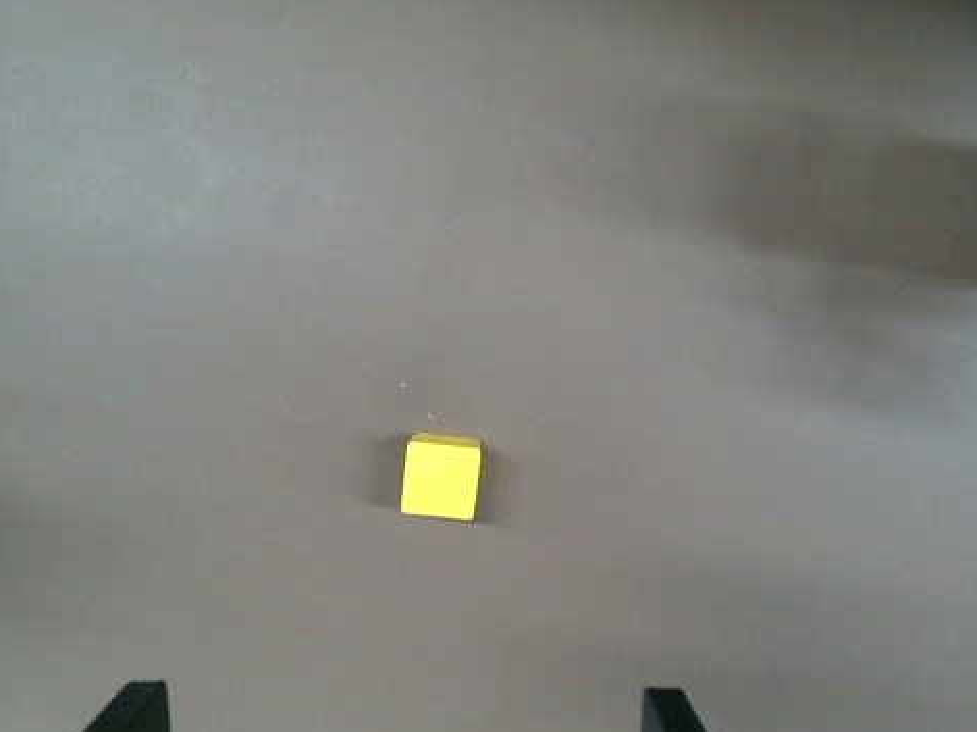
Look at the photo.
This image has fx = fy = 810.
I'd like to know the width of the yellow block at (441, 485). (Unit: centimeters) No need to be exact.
Width-wise, the yellow block at (441, 485) comes in at 5 centimeters.
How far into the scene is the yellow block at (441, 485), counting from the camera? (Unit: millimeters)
The estimated depth of the yellow block at (441, 485) from the camera is 535 millimeters.
